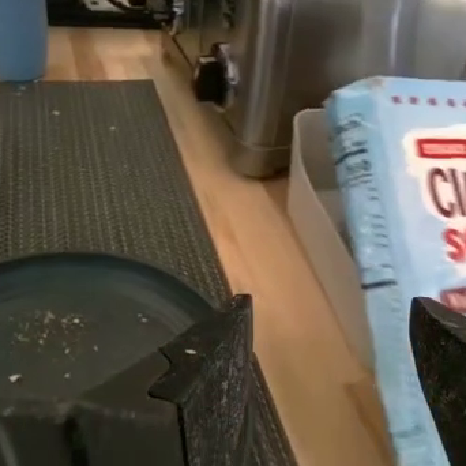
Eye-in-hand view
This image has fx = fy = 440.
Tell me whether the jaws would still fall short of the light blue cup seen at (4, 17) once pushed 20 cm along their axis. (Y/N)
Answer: Y
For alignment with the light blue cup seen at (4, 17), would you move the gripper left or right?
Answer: left
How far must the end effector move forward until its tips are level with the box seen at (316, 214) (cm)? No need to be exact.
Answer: 20 cm
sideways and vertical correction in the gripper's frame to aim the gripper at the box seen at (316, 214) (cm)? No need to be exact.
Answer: right: 1 cm, then down: 4 cm
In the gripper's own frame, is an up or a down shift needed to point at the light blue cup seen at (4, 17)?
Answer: up
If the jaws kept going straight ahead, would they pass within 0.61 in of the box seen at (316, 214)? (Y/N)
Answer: N
